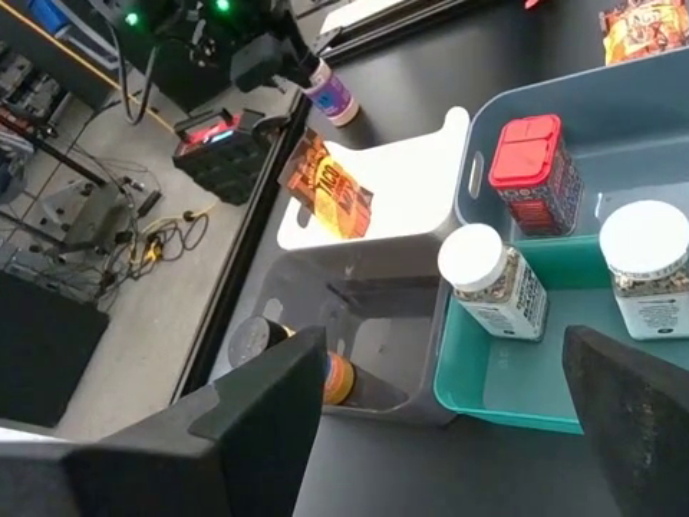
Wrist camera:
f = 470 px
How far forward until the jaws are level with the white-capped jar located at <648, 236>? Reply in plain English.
The remaining forward travel before the fingers are even with the white-capped jar located at <648, 236> is 0.144 m.

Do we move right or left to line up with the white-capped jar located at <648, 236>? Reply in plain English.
Relative to my fingers, the white-capped jar located at <648, 236> is on my right.

